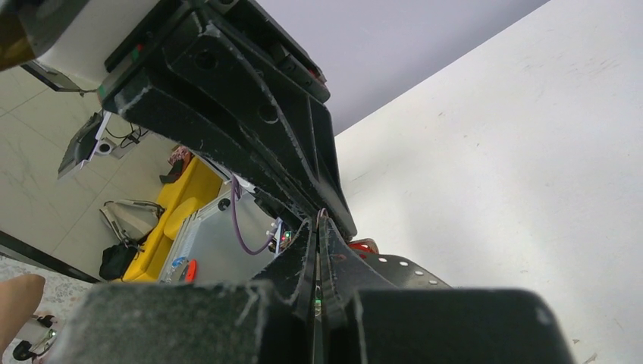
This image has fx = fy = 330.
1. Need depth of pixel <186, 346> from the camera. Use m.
around 0.030 meters
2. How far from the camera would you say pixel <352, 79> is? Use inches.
around 31.2 inches
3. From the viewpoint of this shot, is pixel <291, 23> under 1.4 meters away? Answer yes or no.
yes
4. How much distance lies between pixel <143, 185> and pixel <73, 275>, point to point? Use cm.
around 103.8 centimeters
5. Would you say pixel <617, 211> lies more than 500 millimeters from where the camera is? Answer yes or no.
no
